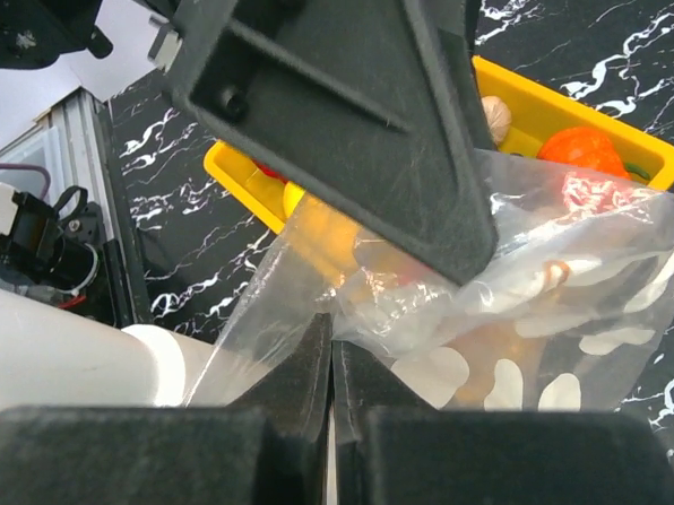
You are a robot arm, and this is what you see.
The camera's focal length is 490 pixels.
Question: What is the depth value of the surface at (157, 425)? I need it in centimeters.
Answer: 3.4 cm

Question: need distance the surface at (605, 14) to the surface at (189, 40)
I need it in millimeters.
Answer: 524 mm

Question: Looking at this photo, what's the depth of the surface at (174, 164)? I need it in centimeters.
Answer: 63.1 cm

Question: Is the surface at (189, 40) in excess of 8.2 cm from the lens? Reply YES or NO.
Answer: YES

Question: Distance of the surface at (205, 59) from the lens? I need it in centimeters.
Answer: 11.3 cm

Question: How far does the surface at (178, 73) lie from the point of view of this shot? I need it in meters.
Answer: 0.117 m

